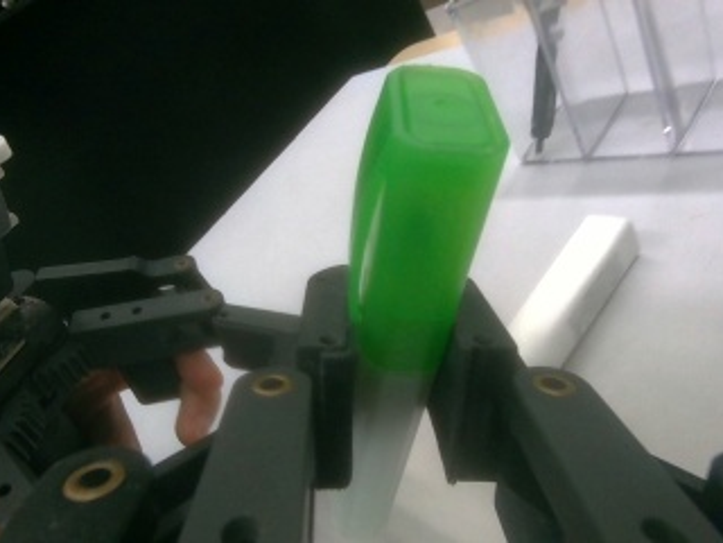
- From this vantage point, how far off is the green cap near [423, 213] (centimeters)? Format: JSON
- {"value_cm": 6.8}
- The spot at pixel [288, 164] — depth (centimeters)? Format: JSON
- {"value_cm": 52.1}
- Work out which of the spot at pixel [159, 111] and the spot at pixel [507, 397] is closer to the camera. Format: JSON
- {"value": "spot at pixel [507, 397]"}
